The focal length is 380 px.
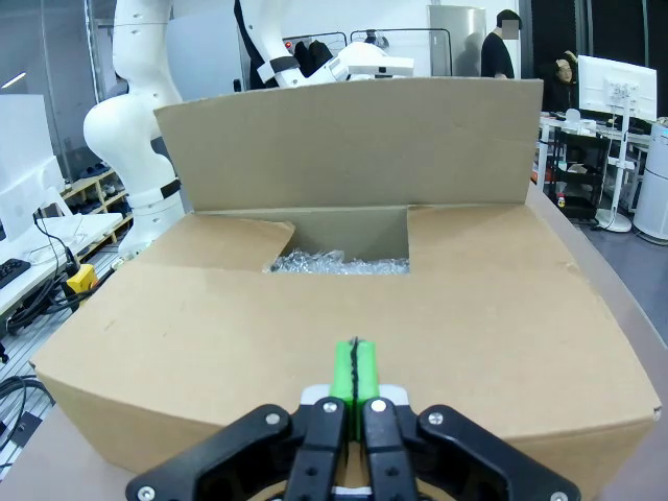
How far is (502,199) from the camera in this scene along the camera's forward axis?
0.331 m

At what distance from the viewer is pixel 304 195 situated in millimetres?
362

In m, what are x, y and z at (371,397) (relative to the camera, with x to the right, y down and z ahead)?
(0.012, 0.047, 0.122)

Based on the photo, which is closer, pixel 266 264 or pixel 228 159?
pixel 266 264

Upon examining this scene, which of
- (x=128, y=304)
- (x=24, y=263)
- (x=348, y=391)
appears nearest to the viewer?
(x=348, y=391)

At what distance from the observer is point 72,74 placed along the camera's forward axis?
96.37 inches

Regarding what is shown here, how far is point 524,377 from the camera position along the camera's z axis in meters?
0.150

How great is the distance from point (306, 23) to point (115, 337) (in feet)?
12.867

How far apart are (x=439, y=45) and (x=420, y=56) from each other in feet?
0.796

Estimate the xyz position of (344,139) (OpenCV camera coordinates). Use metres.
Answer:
(0.009, -0.106, 0.318)

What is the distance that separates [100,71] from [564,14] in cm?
470.4

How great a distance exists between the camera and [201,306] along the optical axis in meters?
0.223

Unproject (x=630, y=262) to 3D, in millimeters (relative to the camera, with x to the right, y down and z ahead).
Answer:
(1910, 16, 1865)

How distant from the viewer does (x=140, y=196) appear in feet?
2.151

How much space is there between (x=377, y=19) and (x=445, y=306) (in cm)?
383.5

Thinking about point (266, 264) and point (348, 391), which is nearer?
point (348, 391)

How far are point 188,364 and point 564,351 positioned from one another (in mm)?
193

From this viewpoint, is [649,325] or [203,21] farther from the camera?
[203,21]

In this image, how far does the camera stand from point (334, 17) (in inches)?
125.69

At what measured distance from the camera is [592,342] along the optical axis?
0.160m

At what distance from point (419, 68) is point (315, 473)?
3932 millimetres

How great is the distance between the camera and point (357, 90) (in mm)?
287

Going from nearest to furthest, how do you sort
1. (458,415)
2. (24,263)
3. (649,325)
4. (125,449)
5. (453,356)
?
(458,415)
(453,356)
(125,449)
(649,325)
(24,263)
